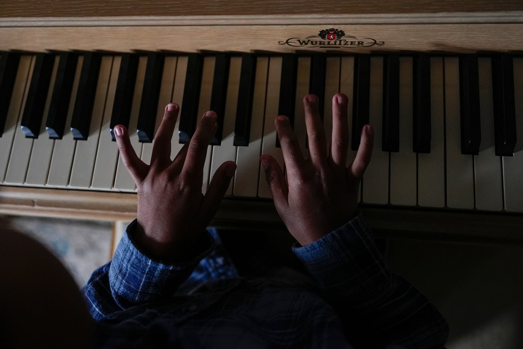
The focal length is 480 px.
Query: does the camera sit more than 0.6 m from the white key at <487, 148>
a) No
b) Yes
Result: a
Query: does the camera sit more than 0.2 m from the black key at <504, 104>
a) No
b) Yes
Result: b
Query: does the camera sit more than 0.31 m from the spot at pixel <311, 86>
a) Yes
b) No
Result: a
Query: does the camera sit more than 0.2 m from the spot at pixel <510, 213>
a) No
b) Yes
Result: b
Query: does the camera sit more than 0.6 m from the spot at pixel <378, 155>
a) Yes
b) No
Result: b
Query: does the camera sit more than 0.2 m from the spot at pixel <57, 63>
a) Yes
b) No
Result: a
